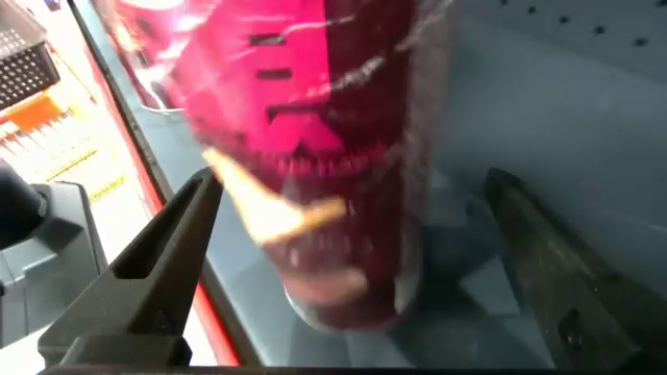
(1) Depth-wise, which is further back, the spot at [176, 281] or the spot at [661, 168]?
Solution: The spot at [661, 168], I'd say.
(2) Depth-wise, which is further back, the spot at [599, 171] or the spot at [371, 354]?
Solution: The spot at [599, 171], I'd say.
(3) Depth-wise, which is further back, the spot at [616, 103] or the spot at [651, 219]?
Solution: The spot at [616, 103], I'd say.
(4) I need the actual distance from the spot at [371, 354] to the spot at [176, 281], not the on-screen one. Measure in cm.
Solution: ~9.8 cm
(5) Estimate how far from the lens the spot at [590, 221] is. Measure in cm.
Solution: Roughly 16.9 cm.
